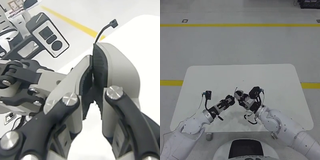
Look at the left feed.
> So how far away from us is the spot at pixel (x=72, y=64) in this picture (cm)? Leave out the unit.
62.7
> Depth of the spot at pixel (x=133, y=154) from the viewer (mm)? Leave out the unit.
67
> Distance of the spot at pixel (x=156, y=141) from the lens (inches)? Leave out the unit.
2.8
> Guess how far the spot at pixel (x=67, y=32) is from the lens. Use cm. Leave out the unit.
257.0
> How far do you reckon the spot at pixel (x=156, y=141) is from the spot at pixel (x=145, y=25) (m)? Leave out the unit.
0.627
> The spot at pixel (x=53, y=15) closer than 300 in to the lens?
Yes
